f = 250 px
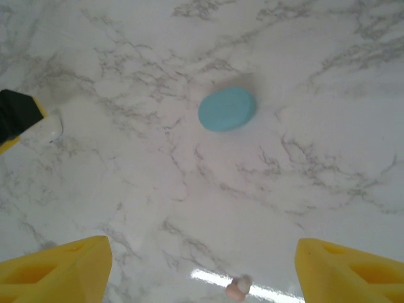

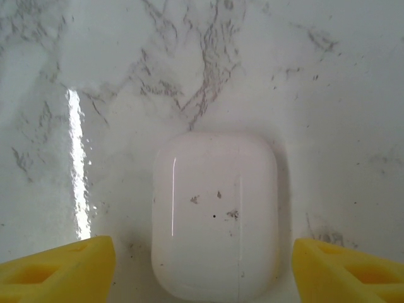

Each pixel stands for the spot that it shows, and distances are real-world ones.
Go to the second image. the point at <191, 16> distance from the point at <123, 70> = 4 centimetres.
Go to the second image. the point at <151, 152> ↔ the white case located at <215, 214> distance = 4 centimetres.
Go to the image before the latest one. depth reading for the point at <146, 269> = 33 centimetres.
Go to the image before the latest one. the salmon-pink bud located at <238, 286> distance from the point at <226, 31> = 28 centimetres.
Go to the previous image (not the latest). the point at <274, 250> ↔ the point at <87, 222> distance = 30 centimetres.
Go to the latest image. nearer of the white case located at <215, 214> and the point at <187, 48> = The white case located at <215, 214>.
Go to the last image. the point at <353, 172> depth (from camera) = 10 centimetres.
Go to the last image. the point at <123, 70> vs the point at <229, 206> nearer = The point at <229, 206>.
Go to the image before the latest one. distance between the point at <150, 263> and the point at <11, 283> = 29 centimetres.
